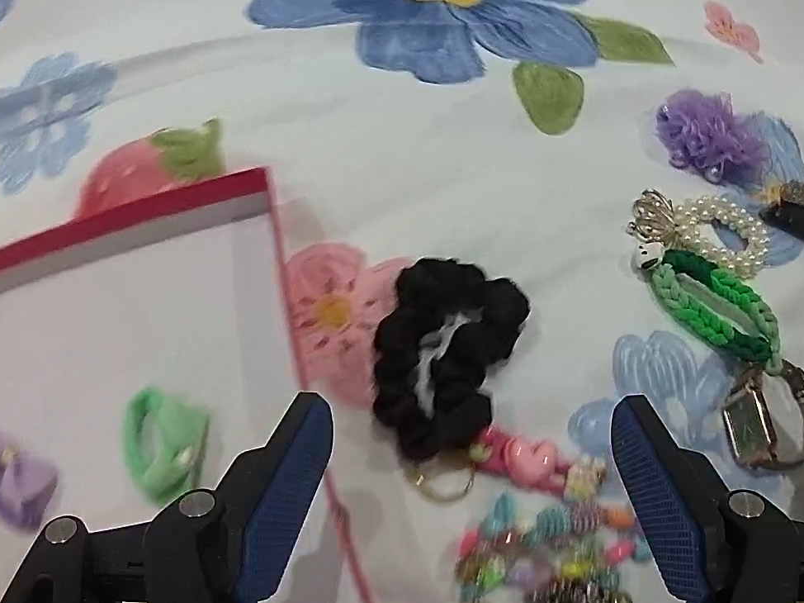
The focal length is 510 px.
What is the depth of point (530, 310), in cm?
22.6
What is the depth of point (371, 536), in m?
0.17
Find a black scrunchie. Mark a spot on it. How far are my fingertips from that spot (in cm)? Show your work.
Where the fingertips would meet: pixel (470, 405), depth ≈ 13.1 cm
Black scrunchie: pixel (437, 290), depth ≈ 20.7 cm
Forward = object depth - fingertip depth = 20.7 - 13.1 = 7.6 cm
Right of the fingertips ≈ -1.3 cm
Down from the fingertips ≈ -2.8 cm
Straight-line distance = sqrt(forward^2 + right^2 + down^2) = sqrt(7.6^2 + (-1.3)^2 + (-2.8)^2) = 8.2 cm
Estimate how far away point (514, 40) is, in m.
0.34
